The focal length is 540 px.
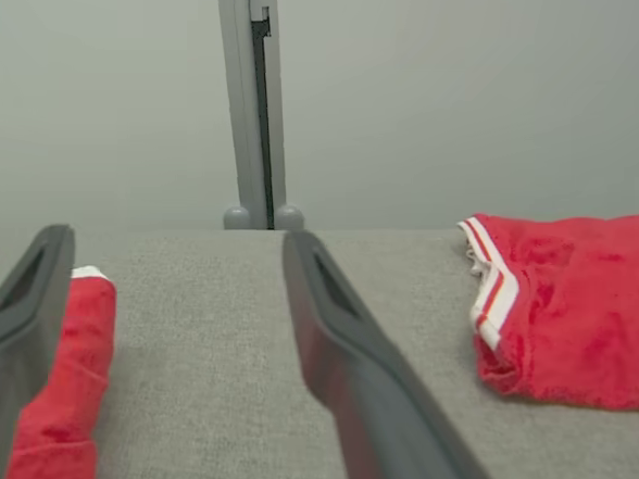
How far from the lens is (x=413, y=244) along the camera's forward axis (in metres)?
0.433

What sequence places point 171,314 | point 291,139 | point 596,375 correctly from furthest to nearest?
point 291,139
point 171,314
point 596,375

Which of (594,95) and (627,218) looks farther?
(594,95)

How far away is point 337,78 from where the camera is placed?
65.3 centimetres

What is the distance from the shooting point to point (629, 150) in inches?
27.37

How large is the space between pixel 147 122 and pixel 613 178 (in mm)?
568

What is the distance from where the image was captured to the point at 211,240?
0.437 m

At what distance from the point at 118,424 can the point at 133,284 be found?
13.4cm

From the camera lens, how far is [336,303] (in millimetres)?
92

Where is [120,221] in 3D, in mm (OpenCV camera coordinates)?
(-293, -28, 754)

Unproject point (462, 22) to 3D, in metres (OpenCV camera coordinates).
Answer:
(0.152, -0.238, 0.622)

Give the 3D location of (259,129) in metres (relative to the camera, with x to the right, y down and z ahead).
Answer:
(-0.078, -0.145, 0.698)

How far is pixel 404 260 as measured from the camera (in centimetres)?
40.5

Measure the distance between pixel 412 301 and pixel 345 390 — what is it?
0.279 m

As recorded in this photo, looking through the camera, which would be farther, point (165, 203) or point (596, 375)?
point (165, 203)

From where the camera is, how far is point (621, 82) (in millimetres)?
656

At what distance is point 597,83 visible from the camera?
0.657 metres

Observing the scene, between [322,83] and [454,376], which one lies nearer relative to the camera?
[454,376]

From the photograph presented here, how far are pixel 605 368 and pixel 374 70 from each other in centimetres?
45.2

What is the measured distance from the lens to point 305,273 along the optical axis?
3.80 inches

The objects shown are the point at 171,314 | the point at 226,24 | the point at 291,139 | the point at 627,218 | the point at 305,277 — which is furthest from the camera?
the point at 291,139

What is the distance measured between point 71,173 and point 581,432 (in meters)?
0.671

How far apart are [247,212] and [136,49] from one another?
10.33 inches
